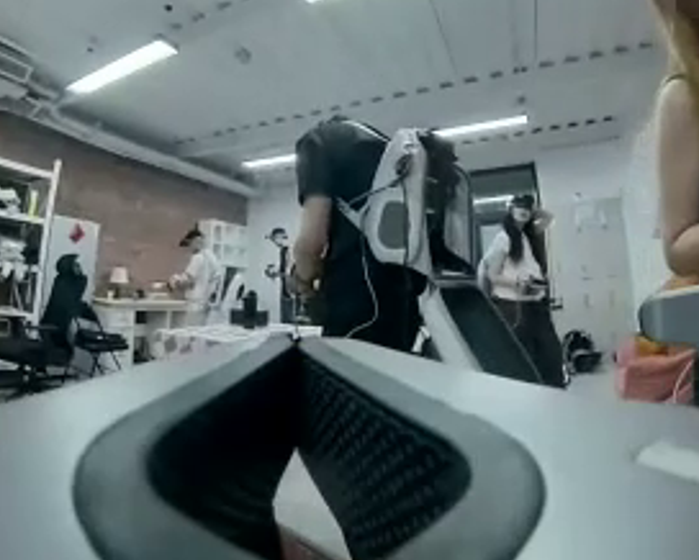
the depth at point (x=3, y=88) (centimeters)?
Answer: I'd say 224.9 centimeters.
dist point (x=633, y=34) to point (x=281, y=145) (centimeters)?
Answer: Roughly 381.4 centimeters in a straight line.
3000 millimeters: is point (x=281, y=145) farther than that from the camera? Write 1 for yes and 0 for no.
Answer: 1
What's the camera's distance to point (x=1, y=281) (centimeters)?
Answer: 260.7 centimeters from the camera.
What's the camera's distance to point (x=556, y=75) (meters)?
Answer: Around 3.146 meters.
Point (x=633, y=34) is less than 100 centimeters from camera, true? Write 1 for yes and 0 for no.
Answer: 0
